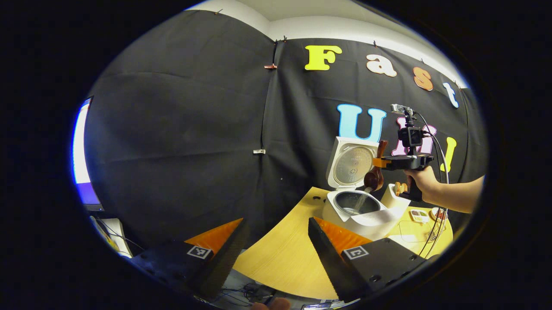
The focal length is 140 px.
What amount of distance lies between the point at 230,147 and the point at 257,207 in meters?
0.64

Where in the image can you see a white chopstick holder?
(394, 196)

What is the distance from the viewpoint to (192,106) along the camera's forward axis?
0.50 meters

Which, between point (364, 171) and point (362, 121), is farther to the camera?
point (362, 121)

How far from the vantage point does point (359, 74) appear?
665mm

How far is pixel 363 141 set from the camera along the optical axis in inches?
18.34

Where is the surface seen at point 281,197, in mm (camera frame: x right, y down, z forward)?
(43, 388, 1124)

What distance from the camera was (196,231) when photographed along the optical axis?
1.958 feet

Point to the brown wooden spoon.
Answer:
(374, 174)

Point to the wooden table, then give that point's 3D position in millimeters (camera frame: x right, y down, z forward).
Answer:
[284,254], at (27, 371, 358)

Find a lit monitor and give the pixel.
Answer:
[82, 163]

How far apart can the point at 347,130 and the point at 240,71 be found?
80.2 centimetres

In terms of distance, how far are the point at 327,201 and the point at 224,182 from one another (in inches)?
22.57

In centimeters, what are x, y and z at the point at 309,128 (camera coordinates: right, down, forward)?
(22.6, -22.6, 91.7)

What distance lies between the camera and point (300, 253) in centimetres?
35.8

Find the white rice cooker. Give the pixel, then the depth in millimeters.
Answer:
(366,217), 327 millimeters

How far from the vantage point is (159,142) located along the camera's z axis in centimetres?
40.5

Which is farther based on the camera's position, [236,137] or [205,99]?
[236,137]

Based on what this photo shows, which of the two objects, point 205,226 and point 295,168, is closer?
point 205,226

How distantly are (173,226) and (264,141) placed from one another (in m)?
0.88

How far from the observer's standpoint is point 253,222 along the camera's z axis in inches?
42.13

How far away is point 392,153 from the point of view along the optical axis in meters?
0.68
